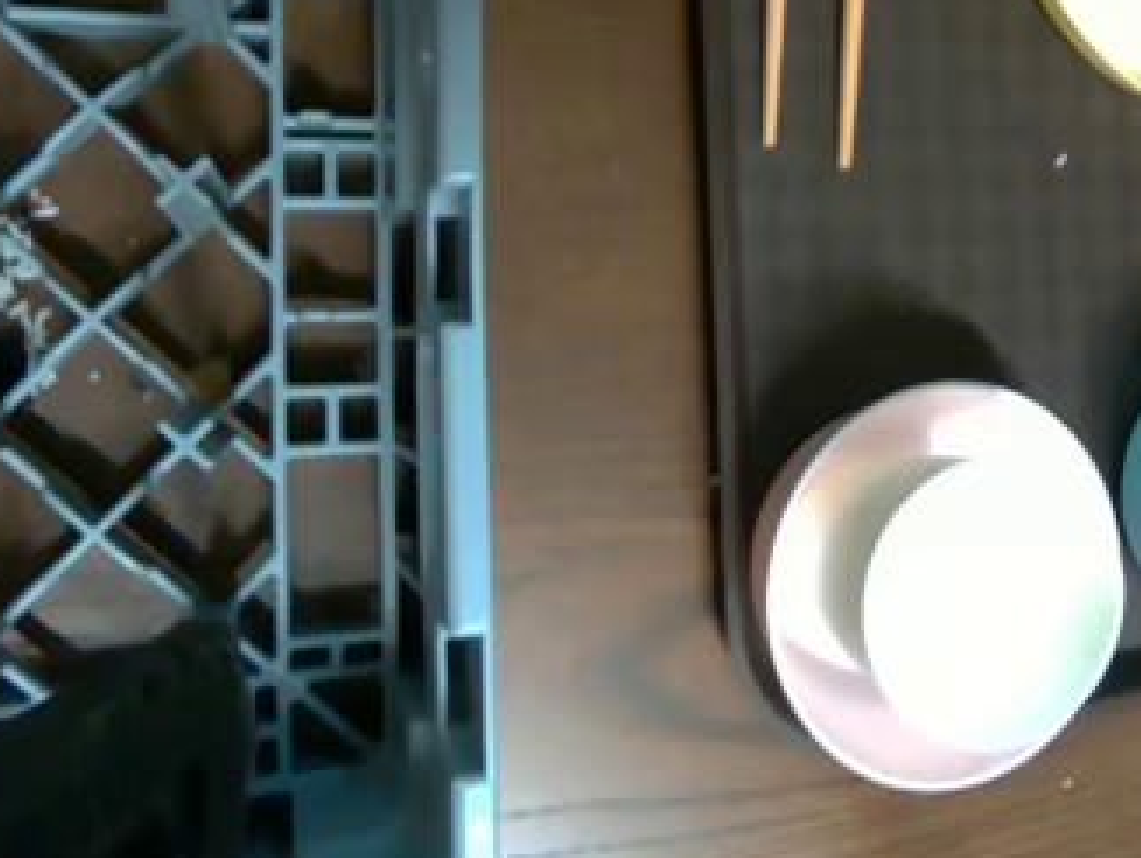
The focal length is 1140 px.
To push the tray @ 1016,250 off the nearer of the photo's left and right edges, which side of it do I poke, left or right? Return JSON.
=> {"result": "left"}
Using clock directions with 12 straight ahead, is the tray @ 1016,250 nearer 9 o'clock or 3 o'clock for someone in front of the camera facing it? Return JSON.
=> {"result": "9 o'clock"}
